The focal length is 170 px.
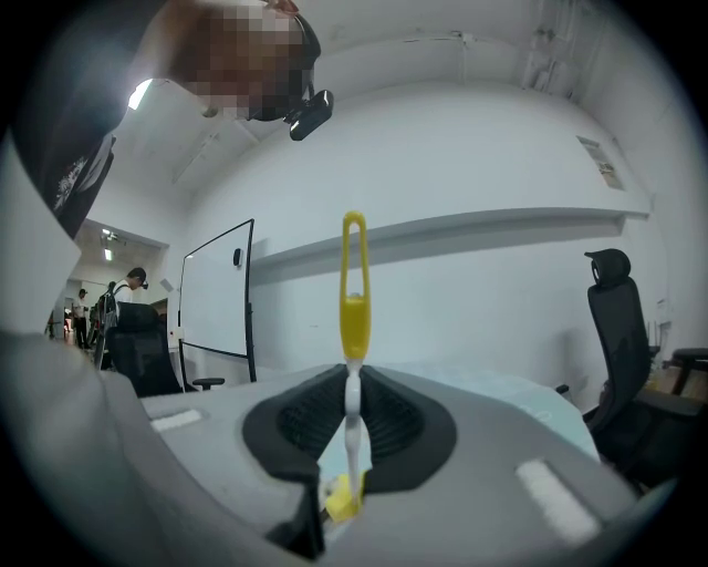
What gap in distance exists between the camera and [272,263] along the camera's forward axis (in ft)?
4.019

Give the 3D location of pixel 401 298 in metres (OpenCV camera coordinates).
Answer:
(0.261, 0.110, 0.927)

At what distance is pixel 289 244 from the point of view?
3.443 feet

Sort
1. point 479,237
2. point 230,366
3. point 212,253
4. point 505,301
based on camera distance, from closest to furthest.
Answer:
point 505,301 < point 479,237 < point 212,253 < point 230,366

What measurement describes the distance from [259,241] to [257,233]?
0.097 m

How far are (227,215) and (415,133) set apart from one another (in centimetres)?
185.3

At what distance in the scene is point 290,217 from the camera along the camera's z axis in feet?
3.591

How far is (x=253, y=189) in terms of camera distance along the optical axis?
1327 mm

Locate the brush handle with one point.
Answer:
[352, 331]

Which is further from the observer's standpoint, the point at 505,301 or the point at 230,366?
the point at 230,366

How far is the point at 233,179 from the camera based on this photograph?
1531mm

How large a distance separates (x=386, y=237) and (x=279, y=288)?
0.860 m

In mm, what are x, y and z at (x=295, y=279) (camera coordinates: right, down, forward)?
(-427, 4, 1163)

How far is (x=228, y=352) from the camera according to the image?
2.978 feet

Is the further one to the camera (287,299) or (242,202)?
(242,202)

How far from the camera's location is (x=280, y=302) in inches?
46.39

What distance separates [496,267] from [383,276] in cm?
67.0

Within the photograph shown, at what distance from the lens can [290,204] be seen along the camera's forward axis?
1120 millimetres
